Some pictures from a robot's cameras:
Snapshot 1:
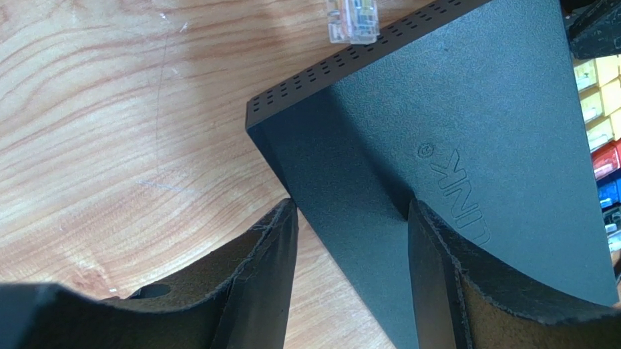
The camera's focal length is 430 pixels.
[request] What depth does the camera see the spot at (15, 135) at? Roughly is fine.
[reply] 148 millimeters.
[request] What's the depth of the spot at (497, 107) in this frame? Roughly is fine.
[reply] 133 millimeters.
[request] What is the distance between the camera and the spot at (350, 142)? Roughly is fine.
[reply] 134 millimeters.
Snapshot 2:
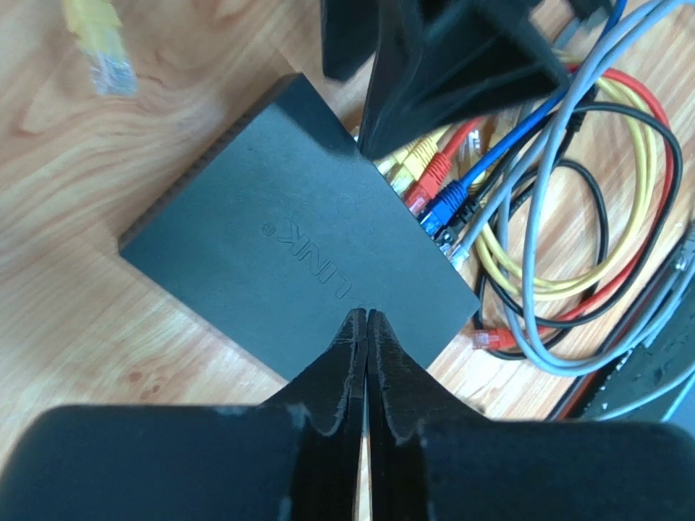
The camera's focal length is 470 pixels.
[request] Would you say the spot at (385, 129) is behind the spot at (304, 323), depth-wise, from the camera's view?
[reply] No.
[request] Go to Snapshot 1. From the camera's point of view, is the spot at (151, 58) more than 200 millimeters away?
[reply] No.
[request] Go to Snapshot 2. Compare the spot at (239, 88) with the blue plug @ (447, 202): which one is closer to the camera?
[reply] The spot at (239, 88).
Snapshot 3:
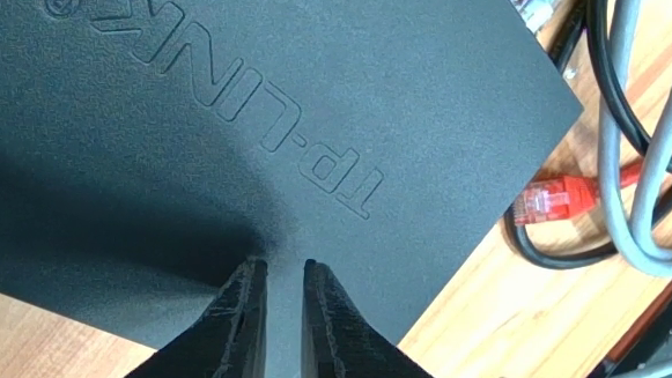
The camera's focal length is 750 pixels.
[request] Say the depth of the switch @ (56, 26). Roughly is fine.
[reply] 106 millimeters.
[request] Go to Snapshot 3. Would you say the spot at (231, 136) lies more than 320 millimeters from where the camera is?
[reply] No.
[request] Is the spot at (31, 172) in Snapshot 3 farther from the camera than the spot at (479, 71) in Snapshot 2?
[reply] No.
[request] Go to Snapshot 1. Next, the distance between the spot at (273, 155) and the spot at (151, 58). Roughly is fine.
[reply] 50 millimeters.
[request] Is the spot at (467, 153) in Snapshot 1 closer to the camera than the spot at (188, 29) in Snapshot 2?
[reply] Yes.
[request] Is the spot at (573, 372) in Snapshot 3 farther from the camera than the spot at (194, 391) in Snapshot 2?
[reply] Yes.
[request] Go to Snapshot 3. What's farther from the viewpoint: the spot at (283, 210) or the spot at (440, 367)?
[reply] The spot at (440, 367).
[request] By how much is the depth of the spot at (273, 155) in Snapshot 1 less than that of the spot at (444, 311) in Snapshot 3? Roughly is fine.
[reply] 114 millimeters.
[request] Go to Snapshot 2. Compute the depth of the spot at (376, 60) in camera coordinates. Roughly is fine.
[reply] 144 millimeters.
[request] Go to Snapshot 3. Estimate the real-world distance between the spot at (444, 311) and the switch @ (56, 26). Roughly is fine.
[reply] 173 millimeters.
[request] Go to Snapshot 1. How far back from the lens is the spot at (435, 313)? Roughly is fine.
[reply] 92 millimeters.
